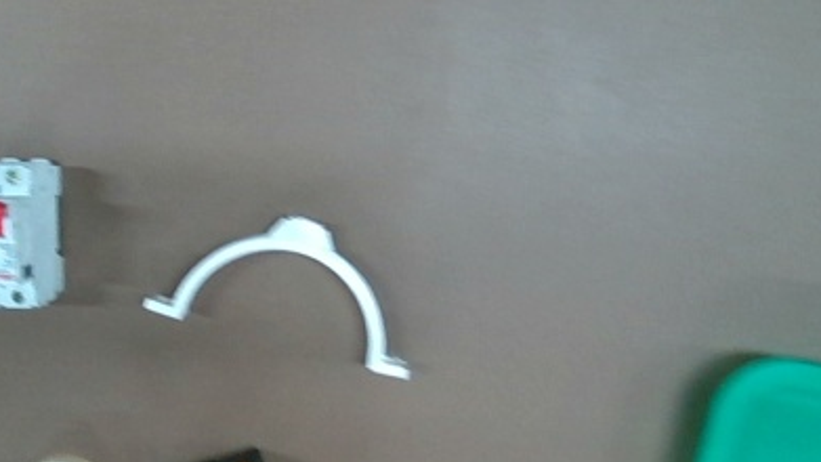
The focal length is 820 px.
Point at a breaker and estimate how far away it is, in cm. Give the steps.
Pixel: (3, 229)
Opposite edges: (1, 160), (4, 307)
Apparent size = √((4 − 1)² + (307 − 160)²) = 147 px
True size ≈ 7.8 cm
Distance from the camera = focal length × true size / apparent size = 820 × 7.8 / 147 = 43.5 cm
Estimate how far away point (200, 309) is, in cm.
47.6
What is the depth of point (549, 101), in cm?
44.8
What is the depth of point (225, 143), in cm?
46.0
